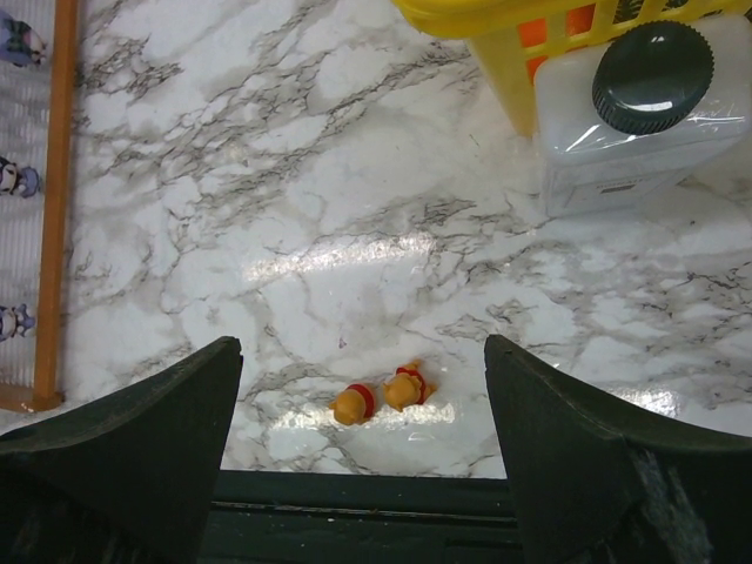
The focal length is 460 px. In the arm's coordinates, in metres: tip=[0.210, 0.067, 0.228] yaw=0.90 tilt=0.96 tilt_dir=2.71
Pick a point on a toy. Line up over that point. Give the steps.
Toy: at (405, 390)
Going straight down, the gripper lands at: (461, 321)
Error right in the image ≈ -0.034 m
Error up in the image ≈ -0.046 m
Image right, in the arm's axes = (cos(yaw), sin(yaw)) = (cos(0.90), sin(0.90)) = (0.622, 0.783)
Image up, in the arm's axes = (-sin(yaw), cos(yaw)) = (-0.783, 0.622)
Move = error right × image right + error up × image up = -0.034 × (0.622, 0.783) + (-0.046) × (-0.783, 0.622) = (0.015, -0.055) m
Goal = tip + move = (0.210, 0.067) + (0.015, -0.055) = (0.225, 0.012) m
Distance to move = √(0.015² + (-0.055)²) = 0.057 m
Already lined up (within 0.02 m)? 0.057 ≥ 0.02, so no
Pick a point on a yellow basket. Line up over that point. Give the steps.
Yellow basket: at (491, 22)
Going straight down, the gripper lands at: (461, 321)
Error right in the image ≈ 0.045 m
Error up in the image ≈ 0.089 m
Image right, in the arm's axes = (cos(yaw), sin(yaw)) = (cos(0.90), sin(0.90)) = (0.622, 0.783)
Image up, in the arm's axes = (-sin(yaw), cos(yaw)) = (-0.783, 0.622)
Move = error right × image right + error up × image up = 0.045 × (0.622, 0.783) + 0.089 × (-0.783, 0.622) = (-0.042, 0.091) m
Goal = tip + move = (0.210, 0.067) + (-0.042, 0.091) = (0.168, 0.158) m
Distance to move = √((-0.042)² + 0.091²) = 0.100 m
Already lined up (within 0.02 m)? 0.100 ≥ 0.02, so no
